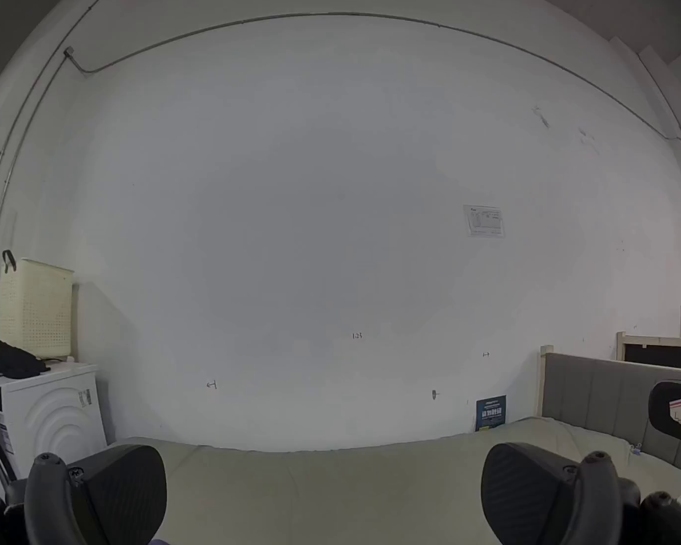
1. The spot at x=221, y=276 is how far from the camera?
114.4 cm
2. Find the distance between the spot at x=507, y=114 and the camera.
139.9 cm
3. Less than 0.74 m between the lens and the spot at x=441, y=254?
no
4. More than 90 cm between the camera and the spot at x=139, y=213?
yes
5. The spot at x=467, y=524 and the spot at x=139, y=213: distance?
177.6 cm
